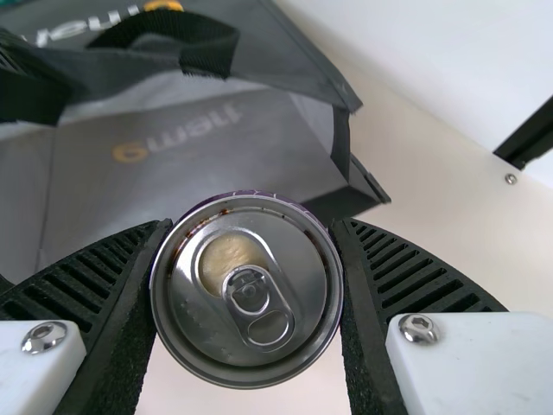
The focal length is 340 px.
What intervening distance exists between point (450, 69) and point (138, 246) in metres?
0.410

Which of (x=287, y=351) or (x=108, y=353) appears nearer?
(x=108, y=353)

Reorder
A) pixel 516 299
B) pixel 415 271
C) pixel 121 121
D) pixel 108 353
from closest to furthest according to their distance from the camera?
1. pixel 108 353
2. pixel 415 271
3. pixel 516 299
4. pixel 121 121

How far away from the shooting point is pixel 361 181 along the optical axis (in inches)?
12.05

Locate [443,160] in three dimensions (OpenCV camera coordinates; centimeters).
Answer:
(21.3, -6.0, 43.1)

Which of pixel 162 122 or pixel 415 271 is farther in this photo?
pixel 162 122

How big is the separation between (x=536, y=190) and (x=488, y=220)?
0.244ft

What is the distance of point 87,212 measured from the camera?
1.242 ft

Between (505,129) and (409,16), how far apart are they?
6.72 inches

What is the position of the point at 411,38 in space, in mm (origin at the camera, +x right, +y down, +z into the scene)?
(156, -196, 391)

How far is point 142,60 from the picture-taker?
17.8 cm

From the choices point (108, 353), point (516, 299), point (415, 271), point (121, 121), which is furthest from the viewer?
point (121, 121)

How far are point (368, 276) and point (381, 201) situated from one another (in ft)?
0.724

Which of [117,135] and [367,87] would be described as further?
[367,87]

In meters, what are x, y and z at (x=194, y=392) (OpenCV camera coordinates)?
(-0.086, 0.193, 0.351)

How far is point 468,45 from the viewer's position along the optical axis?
35.0 centimetres

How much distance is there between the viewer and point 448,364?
0.058 m

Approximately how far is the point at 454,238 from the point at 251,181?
24.7cm

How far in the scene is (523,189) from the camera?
41.2 cm

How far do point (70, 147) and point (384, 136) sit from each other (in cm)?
39.5

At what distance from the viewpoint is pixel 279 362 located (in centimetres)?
9.6

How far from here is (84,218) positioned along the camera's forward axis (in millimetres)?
376

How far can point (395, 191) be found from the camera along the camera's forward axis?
420mm
